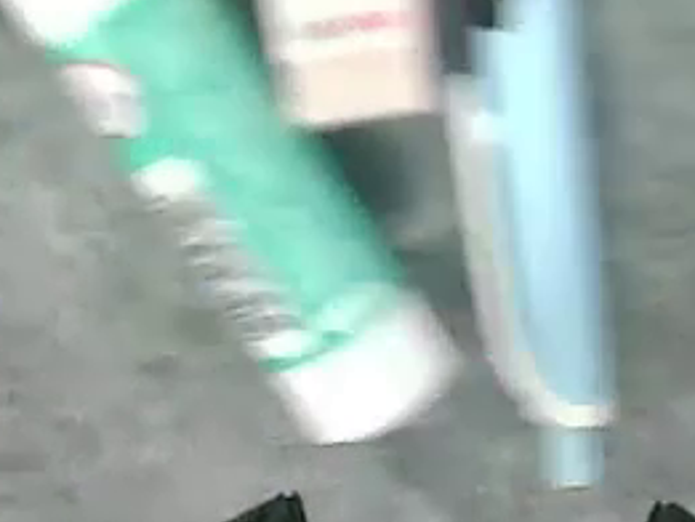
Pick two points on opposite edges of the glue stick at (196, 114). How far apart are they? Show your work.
True size ≈ 2.0 cm
Endpoints: (126, 164), (262, 69)
Size in pixels = sqrt((262 - 126)^2 + (164 - 69)^2) = 166 px
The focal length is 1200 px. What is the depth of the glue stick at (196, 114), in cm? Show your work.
Depth = focal length * true size / size in pixels = 1200 * 2.0 / 166 = 14.5 cm
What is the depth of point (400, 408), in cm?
16.1
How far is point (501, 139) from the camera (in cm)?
15.6
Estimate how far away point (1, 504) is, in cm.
17.6
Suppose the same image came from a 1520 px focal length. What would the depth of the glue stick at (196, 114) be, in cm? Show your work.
Depth = focal length * true size / size in pixels = 1520 * 2.0 / 166 = 18.3 cm
